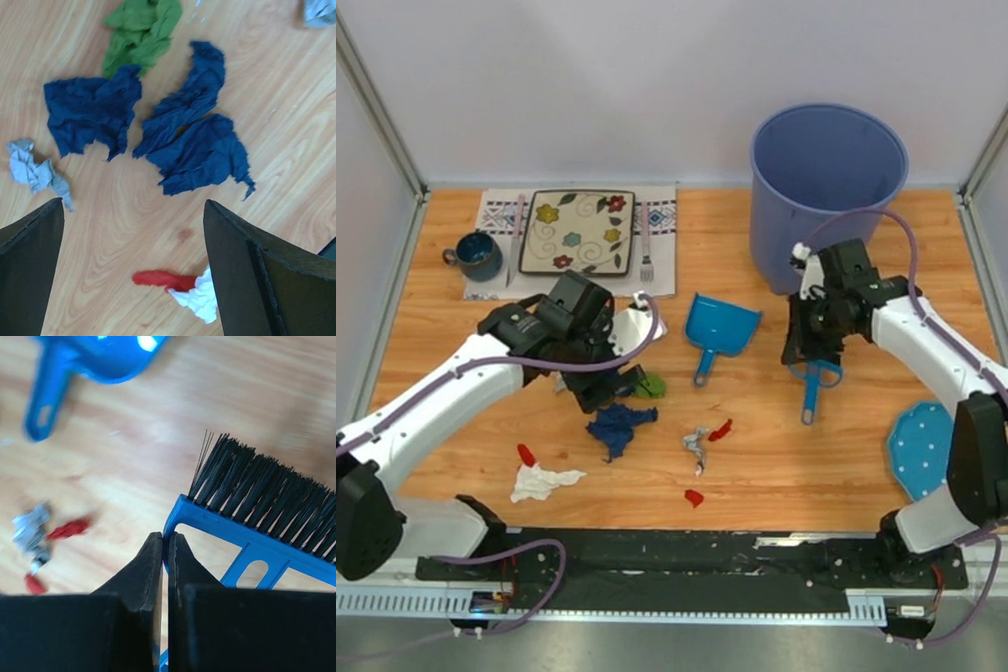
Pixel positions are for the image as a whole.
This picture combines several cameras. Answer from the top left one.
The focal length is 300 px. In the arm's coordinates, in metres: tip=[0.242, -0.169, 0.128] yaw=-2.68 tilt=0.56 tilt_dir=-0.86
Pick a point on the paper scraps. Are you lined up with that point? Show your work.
Paper scraps: at (92, 113)
Spot straight below the gripper: (153, 148)
Error right in the picture ≈ -0.049 m
Error up in the picture ≈ 0.028 m
Picture right, in the arm's axes = (cos(yaw), sin(yaw)) = (cos(-2.68), sin(-2.68)) = (-0.895, -0.445)
Picture up, in the arm's axes = (-sin(yaw), cos(yaw)) = (0.445, -0.895)
Move = error right · picture right + error up · picture up = -0.049 · (-0.895, -0.445) + 0.028 · (0.445, -0.895) = (0.056, -0.003) m
New position = tip + move = (0.242, -0.169) + (0.056, -0.003) = (0.298, -0.172) m
Length of the move = √(0.056² + (-0.003)²) = 0.056 m
Lined up (within 0.02 m)? 0.056 ≥ 0.02, so no
